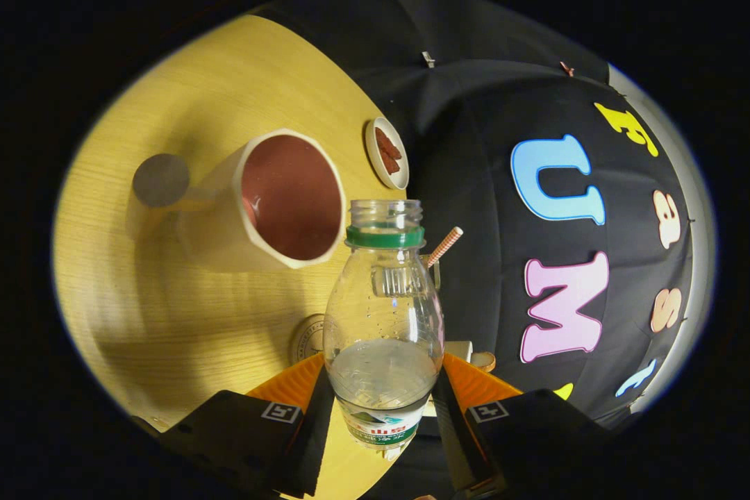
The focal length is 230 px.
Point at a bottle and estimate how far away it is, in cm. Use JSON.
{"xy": [383, 320], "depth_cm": 8.7}
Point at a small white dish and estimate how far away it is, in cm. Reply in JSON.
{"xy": [380, 122], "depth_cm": 44.5}
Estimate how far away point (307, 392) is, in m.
0.083
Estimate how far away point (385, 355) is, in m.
0.087
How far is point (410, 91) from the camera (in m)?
0.606
